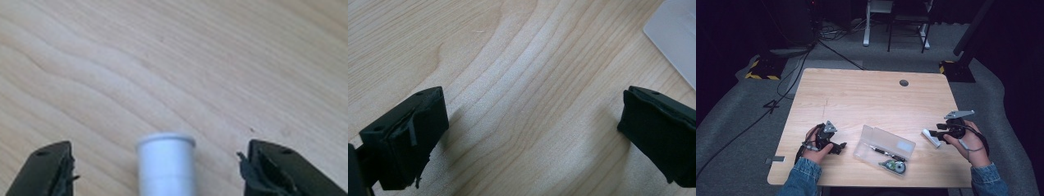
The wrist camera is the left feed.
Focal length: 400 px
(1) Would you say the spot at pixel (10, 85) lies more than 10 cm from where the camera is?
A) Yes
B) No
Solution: A)
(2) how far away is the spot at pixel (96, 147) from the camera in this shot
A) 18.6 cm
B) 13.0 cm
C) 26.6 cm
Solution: A)
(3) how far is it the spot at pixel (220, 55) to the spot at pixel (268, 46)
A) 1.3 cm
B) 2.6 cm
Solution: B)
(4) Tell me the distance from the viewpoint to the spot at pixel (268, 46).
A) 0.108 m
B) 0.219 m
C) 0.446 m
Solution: B)
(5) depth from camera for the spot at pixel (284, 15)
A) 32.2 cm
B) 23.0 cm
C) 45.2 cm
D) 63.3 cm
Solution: B)
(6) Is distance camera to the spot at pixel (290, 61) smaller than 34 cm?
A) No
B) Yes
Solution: B)
